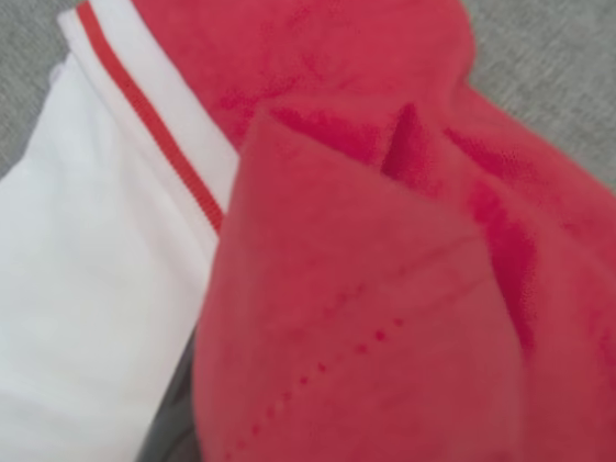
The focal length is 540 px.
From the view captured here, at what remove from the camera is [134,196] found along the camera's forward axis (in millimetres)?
111

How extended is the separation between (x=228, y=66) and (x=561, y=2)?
0.064 m

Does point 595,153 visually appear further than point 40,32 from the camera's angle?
No

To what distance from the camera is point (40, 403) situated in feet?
0.360

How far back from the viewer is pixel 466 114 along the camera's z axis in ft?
0.349

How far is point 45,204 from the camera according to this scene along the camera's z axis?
113mm

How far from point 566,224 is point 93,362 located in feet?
0.312

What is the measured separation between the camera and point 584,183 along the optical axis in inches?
4.01

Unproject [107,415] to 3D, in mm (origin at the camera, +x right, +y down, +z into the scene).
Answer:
(-43, 40, 109)

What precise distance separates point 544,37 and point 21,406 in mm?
131

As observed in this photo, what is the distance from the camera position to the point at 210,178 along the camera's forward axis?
10.8 centimetres

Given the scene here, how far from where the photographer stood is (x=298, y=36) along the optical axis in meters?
0.108

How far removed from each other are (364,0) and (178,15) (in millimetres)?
36

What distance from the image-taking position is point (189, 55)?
4.25 inches

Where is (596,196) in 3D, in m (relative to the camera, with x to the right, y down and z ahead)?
(0.049, -0.006, 0.102)

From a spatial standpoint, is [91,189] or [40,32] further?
[40,32]

